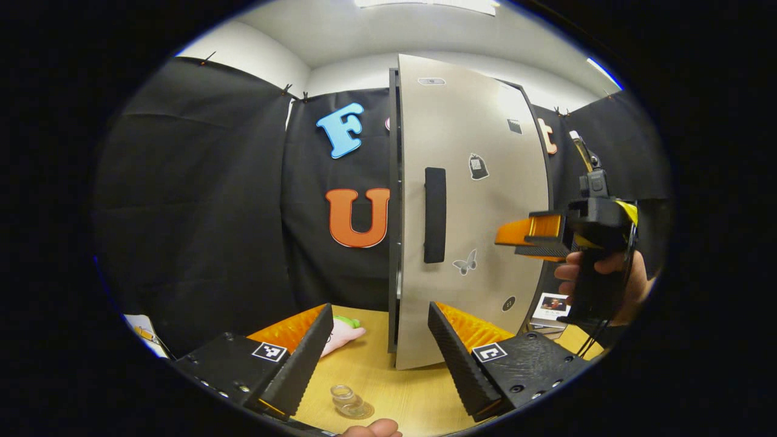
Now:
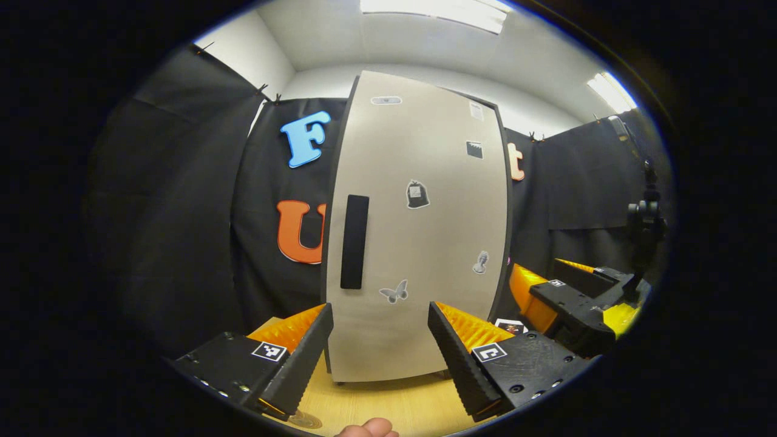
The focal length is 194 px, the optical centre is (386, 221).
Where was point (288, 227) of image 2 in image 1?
[338, 215]
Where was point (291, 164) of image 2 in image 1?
[333, 155]
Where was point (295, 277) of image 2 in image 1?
[349, 262]
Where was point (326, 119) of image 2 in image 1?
[360, 109]
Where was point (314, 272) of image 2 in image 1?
[369, 255]
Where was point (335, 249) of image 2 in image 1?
[414, 222]
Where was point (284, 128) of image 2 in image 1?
[320, 123]
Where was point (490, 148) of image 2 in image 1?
[526, 124]
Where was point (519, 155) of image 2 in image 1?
[549, 130]
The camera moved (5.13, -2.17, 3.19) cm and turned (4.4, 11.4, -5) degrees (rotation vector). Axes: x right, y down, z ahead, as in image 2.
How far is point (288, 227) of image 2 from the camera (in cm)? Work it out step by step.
Match in image 1: (338, 215)
Lens distortion: too large to triangulate
Depth ~ 70.9 cm
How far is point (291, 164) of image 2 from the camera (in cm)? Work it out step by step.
Match in image 1: (333, 155)
Lens distortion: too large to triangulate
Depth ~ 74.9 cm
